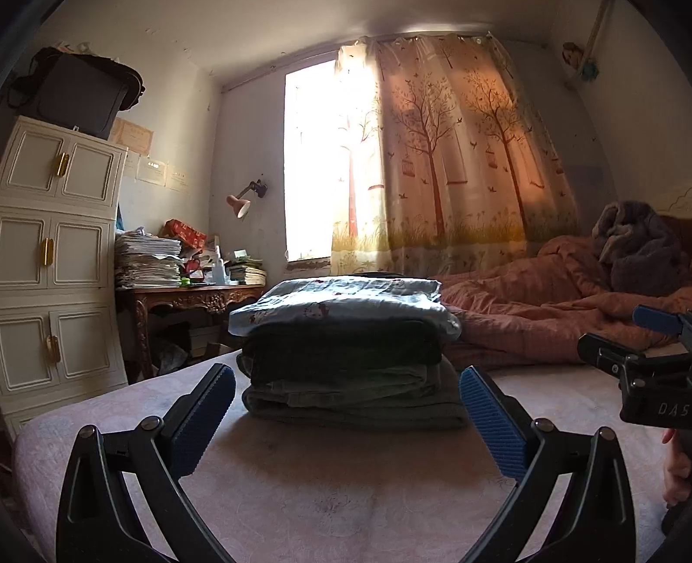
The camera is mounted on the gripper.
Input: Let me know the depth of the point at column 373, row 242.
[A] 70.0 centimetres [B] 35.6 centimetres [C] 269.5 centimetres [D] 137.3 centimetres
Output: D
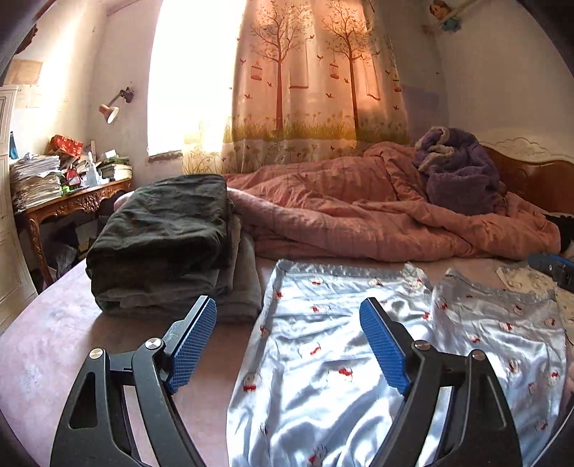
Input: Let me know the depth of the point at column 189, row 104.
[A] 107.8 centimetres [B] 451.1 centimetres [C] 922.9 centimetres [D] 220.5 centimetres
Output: A
